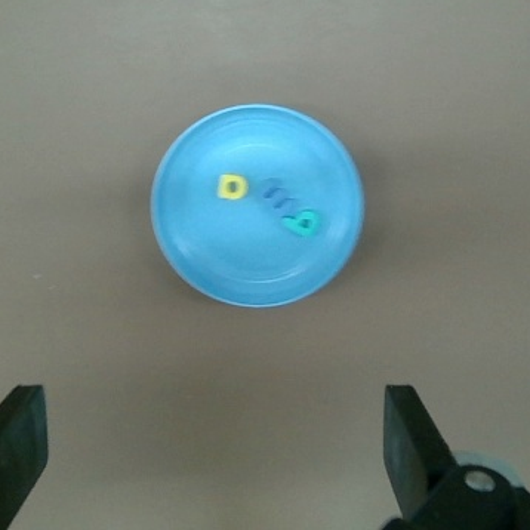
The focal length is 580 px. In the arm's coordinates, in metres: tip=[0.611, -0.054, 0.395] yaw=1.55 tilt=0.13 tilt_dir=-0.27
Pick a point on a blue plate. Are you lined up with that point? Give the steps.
Blue plate: at (221, 249)
Spot straight below the gripper: (255, 157)
Gap right in the picture ≈ -0.036 m
Gap up in the picture ≈ -0.091 m
Picture right, in the arm's axes = (cos(yaw), sin(yaw)) = (cos(1.55), sin(1.55)) = (0.021, 1.000)
Picture up, in the arm's axes = (-sin(yaw), cos(yaw)) = (-1.000, 0.021)
Move = gap right × picture right + gap up × picture up = -0.036 × (0.021, 1.000) + (-0.091) × (-1.000, 0.021) = (0.090, -0.038) m
Goal = tip + move = (0.611, -0.054) + (0.090, -0.038) = (0.701, -0.092) m
Distance to move = √(0.090² + (-0.038)²) = 0.098 m
Lined up (within 0.02 m)? 0.098 ≥ 0.02, so no
